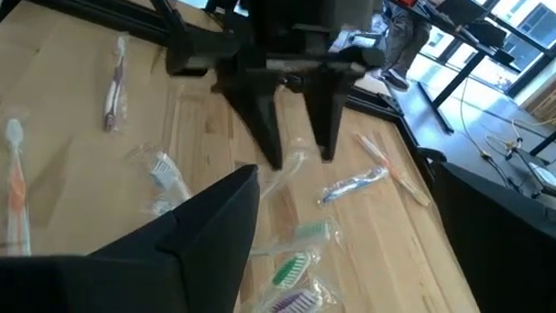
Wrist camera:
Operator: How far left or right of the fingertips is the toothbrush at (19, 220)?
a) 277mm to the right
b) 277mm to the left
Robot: b) 277mm to the left
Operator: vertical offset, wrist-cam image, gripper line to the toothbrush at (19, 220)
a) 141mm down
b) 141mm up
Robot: a) 141mm down
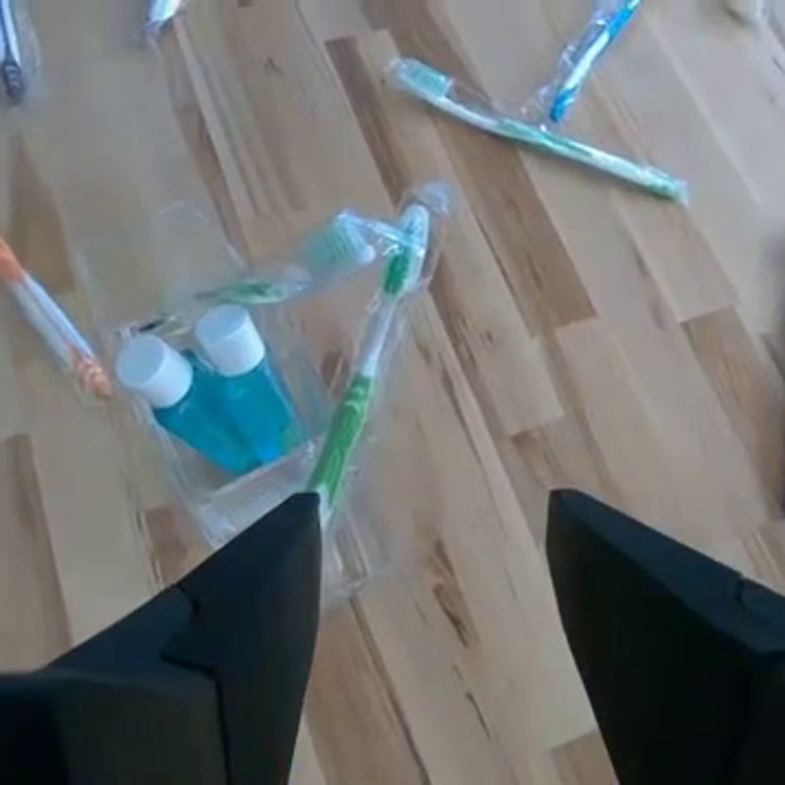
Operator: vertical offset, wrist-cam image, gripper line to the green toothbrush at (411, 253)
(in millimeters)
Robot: 19mm up
